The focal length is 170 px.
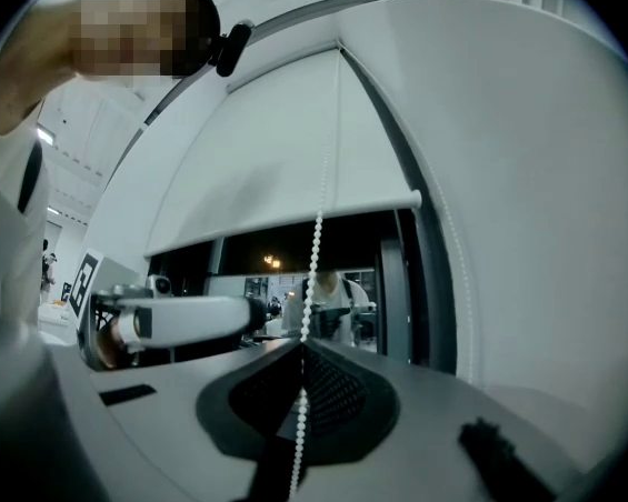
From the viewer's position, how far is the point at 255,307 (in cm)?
10.8

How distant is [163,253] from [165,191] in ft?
0.811

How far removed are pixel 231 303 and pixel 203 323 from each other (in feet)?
0.077

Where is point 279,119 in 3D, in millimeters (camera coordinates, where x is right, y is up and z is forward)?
(-91, 367, 392)

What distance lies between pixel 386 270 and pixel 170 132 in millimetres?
927

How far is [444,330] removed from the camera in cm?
16.4

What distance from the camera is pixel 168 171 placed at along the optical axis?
0.499 m

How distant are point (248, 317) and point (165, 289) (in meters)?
0.104

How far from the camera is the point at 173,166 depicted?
52.0 cm

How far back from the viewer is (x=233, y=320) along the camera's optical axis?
0.325 ft

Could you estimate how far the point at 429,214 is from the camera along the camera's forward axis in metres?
0.211

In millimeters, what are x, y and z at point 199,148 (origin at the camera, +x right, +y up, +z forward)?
(-456, 420, 532)

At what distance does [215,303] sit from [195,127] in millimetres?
963

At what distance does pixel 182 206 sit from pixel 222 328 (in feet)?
1.610

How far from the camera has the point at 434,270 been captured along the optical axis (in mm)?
190

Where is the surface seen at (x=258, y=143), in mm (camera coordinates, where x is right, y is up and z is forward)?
(-138, 275, 373)

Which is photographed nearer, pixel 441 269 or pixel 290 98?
pixel 441 269

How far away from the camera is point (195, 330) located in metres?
0.089

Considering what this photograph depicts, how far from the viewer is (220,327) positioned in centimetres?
9.5
